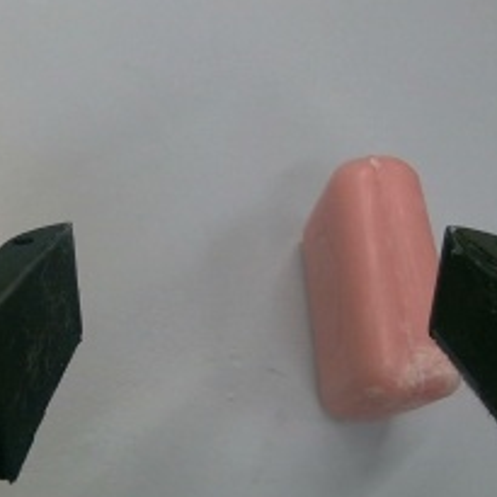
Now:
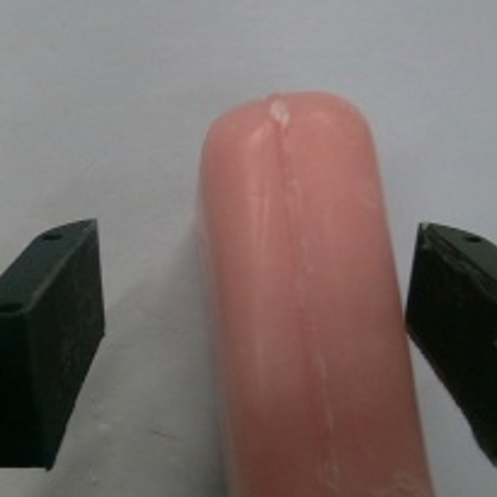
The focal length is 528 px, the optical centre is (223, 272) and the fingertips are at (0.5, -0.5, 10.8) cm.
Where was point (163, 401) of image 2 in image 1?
[277, 349]
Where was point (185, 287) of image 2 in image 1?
[291, 283]
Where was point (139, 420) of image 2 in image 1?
[261, 361]
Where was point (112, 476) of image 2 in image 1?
[244, 396]
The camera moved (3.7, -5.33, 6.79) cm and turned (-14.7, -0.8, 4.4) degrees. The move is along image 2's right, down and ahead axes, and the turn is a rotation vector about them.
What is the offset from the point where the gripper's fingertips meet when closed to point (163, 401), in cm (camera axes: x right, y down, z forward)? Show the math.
Same point in image 1: (277, 349)
Lens distortion: small
With the camera's turn undone = (277, 349) rotated by (14.7, 0.8, -4.4) degrees = (285, 208)
Shift in y = 208 - 401 = -193 px
Pixels from centre = 208 - 272 = -64 px
Depth = (focal length * move down - pixels from centre * move ahead) / shift = (528 * (-5.33) - (-64) * 6.79) / (-193) = (-2814.24 - (-434.56)) / (-193) = -2379.68 / (-193) = 12.3 cm
Right of the camera = (x - centre x) * depth / focal length = (163 - 223) * 12.3 / 528 = -1.4 cm
Down from the camera = (y - centre y) * depth / focal length = (401 - 272) * 12.3 / 528 = 3.0 cm
From the fingertips = (right, down, depth) - fingertips = (-1.4, 3.0, 12.3) - (0.5, -0.5, 10.8) = (-1.9, 3.5, 1.5) cm
Between the fingers? no
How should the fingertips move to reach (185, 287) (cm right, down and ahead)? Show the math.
Same point in image 1: (291, 283)
Lens distortion: small
With the camera's turn undone = (291, 283) rotated by (14.7, 0.8, -4.4) degrees = (296, 139)
Shift in y = 139 - 287 = -148 px
Pixels from centre = 139 - 272 = -133 px
Depth = (focal length * move down - pixels from centre * move ahead) / shift = (528 * (-5.33) - (-133) * 6.79) / (-148) = (-2814.24 - (-903.07)) / (-148) = -1911.17 / (-148) = 12.9 cm
Right of the camera = (x - centre x) * depth / focal length = (185 - 223) * 12.9 / 528 = -0.9 cm
Down from the camera = (y - centre y) * depth / focal length = (287 - 272) * 12.9 / 528 = 0.4 cm
From the fingertips = (right, down, depth) - fingertips = (-0.9, 0.4, 12.9) - (0.5, -0.5, 10.8) = (-1.4, 0.9, 2.1) cm
Between the fingers? no
